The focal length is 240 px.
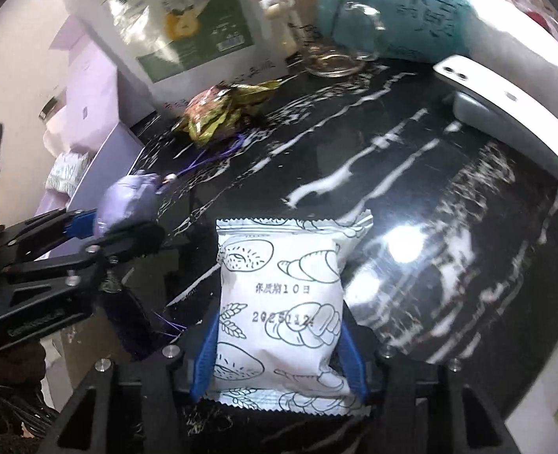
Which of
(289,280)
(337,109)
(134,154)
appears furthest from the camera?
(134,154)

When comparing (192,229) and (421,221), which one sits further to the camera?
(192,229)

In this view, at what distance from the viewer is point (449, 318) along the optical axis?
103 millimetres

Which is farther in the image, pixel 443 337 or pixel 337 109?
pixel 337 109

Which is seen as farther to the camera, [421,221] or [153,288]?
[153,288]

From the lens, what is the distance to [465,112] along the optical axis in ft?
0.470

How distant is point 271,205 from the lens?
0.567 feet

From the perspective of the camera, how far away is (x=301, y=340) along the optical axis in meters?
0.083

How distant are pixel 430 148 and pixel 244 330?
0.582 ft

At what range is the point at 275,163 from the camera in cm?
19.0

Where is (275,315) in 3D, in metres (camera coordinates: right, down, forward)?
(-0.001, 0.034, 0.088)

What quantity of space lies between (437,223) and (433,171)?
4.1 cm

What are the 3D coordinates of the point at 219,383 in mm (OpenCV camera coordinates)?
(-25, 65, 84)

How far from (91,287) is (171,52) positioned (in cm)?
23.9

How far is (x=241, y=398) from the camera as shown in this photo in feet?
0.279

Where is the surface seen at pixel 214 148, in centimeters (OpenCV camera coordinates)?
(-6.4, -7.9, 22.7)

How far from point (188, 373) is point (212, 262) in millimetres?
107

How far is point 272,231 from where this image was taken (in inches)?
4.23

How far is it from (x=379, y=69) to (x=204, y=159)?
0.217m

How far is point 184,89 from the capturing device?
0.237m

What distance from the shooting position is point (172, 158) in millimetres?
246

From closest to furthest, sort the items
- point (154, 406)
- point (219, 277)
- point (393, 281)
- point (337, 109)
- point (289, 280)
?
point (154, 406) < point (289, 280) < point (393, 281) < point (219, 277) < point (337, 109)

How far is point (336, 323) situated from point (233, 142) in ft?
0.622
